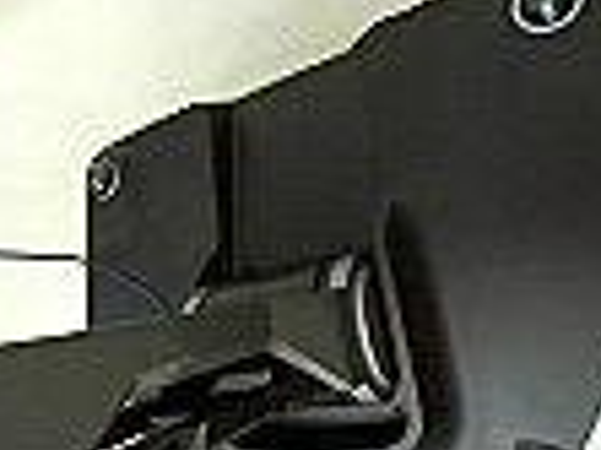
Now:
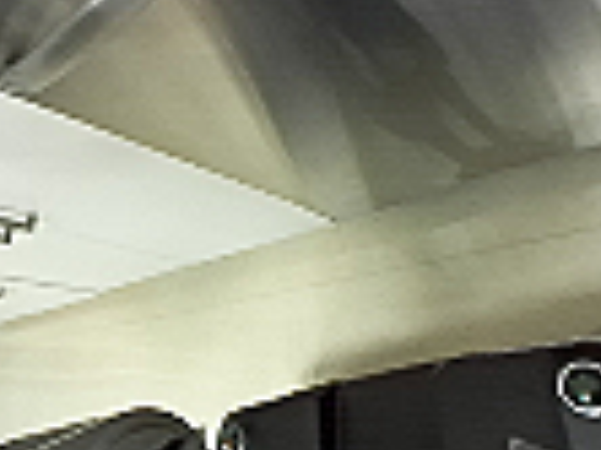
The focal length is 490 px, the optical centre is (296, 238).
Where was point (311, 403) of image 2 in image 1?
[203, 121]
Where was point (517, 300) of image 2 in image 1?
hidden
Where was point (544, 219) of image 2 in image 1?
out of view
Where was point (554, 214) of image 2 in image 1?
out of view
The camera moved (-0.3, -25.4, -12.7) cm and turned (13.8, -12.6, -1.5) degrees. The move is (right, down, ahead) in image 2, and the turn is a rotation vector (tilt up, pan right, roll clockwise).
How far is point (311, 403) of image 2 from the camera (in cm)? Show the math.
In image 1: (203, 121)
Lens distortion: small
Corrected for the turn = (203, 121) rotated by (-13.8, 12.6, 1.5) degrees = (315, 242)
Disparity in y = 242 - 403 = -161 px
Pixels from centre = 242 - 238 = 4 px
Depth = (focal length * move down - pixels from centre * move ahead) / disparity = (490 * (-25.4) - 4 * (-12.7)) / (-161) = (-12446 - (-50.8)) / (-161) = -12395.2 / (-161) = 77.0 cm
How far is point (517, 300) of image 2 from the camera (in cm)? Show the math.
In image 1: hidden, so can't triangulate
Depth by eye ≈ 83.8 cm
